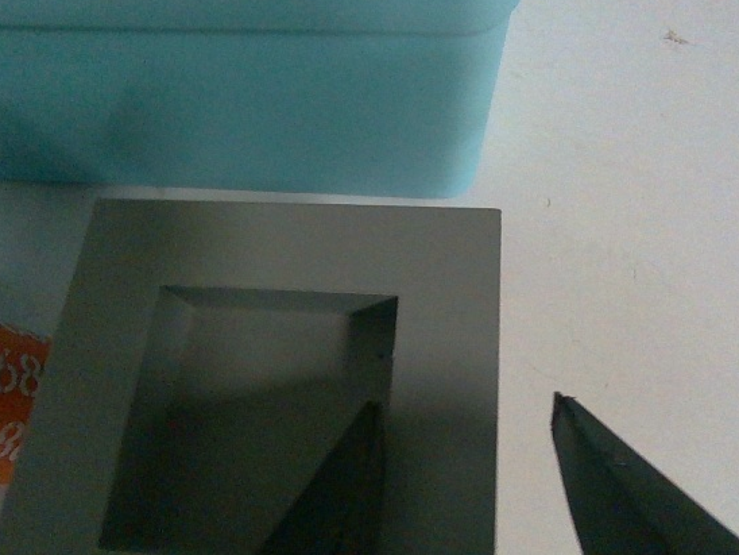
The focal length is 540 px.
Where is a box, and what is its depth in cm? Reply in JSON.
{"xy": [227, 335], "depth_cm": 10.9}
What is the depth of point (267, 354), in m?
0.107
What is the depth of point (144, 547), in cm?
9.6
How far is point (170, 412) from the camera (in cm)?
10.5
